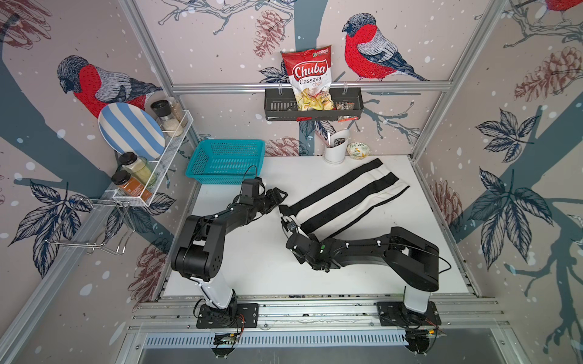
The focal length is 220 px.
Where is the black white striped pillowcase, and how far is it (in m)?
(322, 212), 1.002 m
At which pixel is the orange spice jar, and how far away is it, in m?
(122, 178), 0.599 m
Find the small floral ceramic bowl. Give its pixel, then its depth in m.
(356, 150), 1.260 m
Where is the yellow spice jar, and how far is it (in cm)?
(138, 166), 65.6 cm
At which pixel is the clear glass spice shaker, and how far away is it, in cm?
(176, 109), 86.5 cm
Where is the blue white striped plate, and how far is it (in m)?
(129, 128), 0.728 m
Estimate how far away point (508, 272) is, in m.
0.729
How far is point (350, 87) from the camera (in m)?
0.924
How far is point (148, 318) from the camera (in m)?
0.762
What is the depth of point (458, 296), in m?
0.817
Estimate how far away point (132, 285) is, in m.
0.753
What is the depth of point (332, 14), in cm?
78.1
